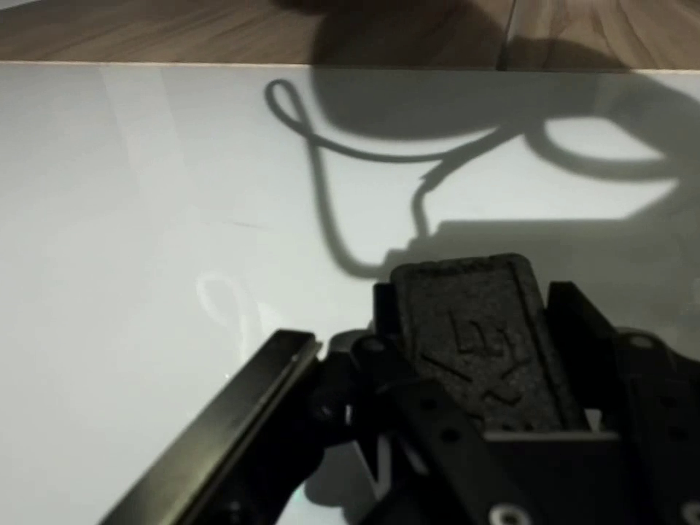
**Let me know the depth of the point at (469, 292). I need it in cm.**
About 15.9 centimetres

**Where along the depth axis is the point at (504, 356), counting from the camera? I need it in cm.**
About 14.3 centimetres

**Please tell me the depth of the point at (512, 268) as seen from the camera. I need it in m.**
About 0.163 metres

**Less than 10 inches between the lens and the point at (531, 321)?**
Yes

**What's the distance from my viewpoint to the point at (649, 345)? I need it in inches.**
About 4.7 inches

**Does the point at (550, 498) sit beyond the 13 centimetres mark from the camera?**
No

